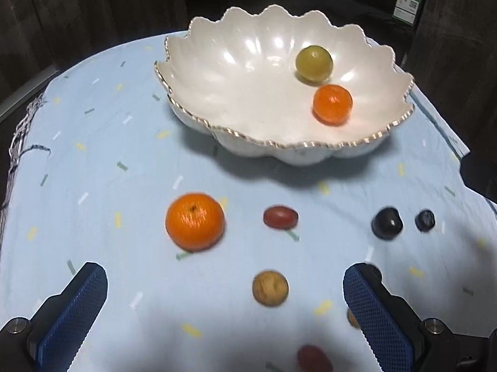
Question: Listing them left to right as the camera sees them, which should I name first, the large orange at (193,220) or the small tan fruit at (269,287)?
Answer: The large orange.

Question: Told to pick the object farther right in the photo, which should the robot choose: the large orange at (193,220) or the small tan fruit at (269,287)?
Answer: The small tan fruit.

